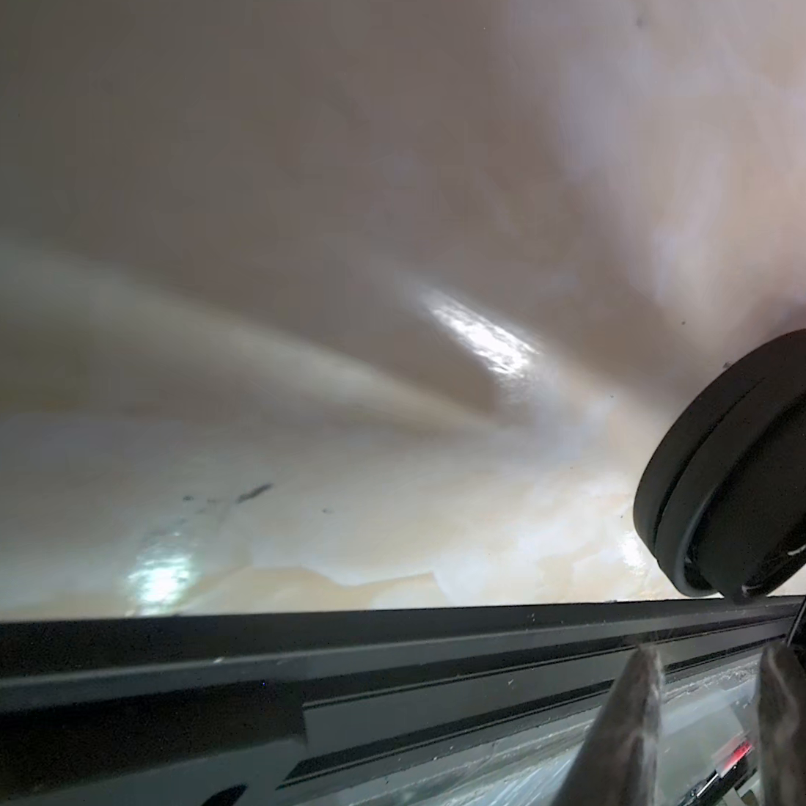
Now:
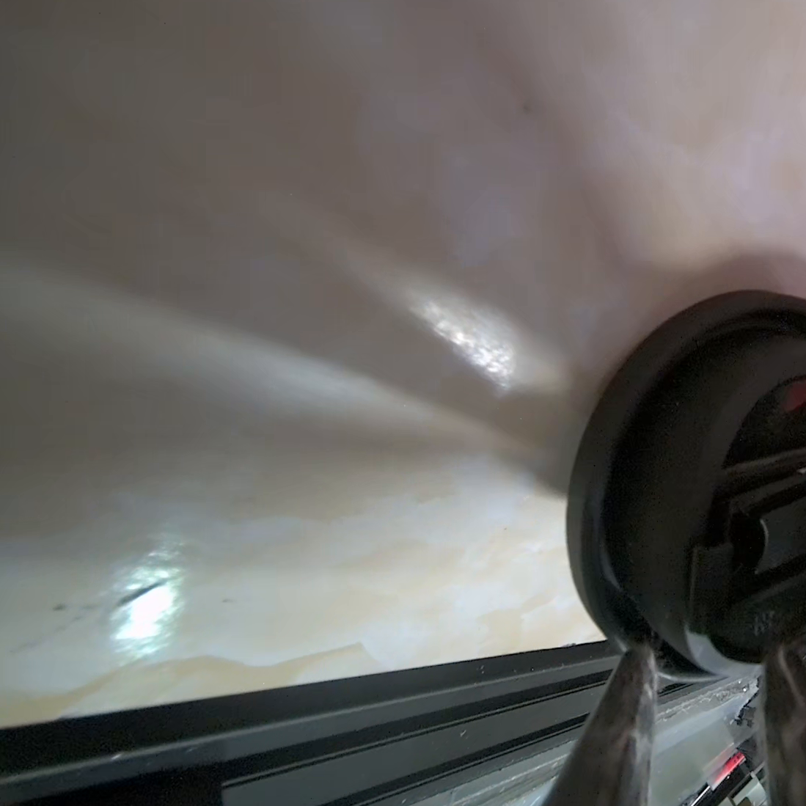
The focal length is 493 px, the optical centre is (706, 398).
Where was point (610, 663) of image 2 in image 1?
[645, 626]
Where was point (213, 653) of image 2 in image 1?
[309, 565]
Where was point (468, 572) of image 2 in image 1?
[533, 510]
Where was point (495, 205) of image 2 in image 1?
[601, 121]
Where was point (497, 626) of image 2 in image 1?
[551, 572]
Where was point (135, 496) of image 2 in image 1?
[264, 390]
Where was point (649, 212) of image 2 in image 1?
[733, 144]
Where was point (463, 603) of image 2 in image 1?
[524, 543]
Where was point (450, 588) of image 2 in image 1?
[515, 525]
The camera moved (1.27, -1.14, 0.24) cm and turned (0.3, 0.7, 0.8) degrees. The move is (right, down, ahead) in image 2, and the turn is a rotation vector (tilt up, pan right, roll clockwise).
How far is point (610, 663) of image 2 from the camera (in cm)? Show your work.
In image 1: (645, 626)
Lens distortion: small, but non-square pixels can throw off triangulation
Estimated depth ~ 20.2 cm
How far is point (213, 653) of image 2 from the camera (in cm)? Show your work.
In image 1: (309, 565)
Lens distortion: small, but non-square pixels can throw off triangulation
Estimated depth ~ 8.3 cm
